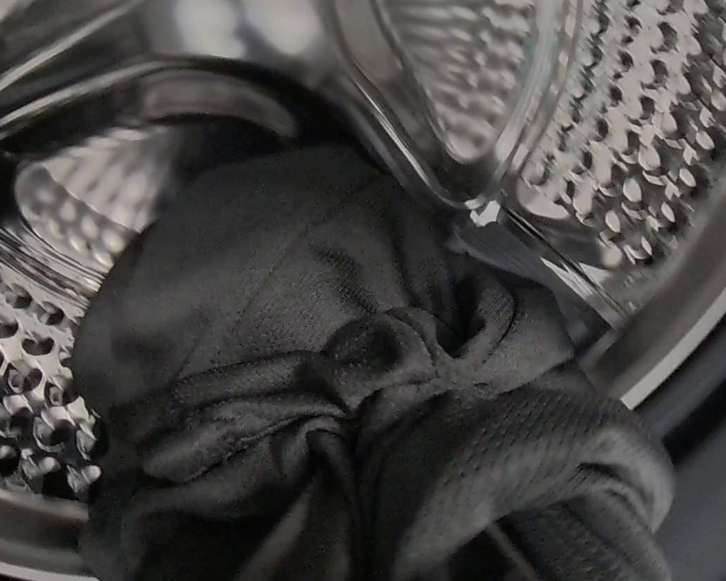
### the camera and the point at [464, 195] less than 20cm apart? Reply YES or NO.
NO

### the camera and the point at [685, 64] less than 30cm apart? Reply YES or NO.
YES

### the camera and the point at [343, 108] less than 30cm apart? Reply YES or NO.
YES

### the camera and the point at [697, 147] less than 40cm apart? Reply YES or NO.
YES

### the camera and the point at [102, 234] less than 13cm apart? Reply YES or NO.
NO

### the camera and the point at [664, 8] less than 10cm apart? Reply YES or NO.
NO

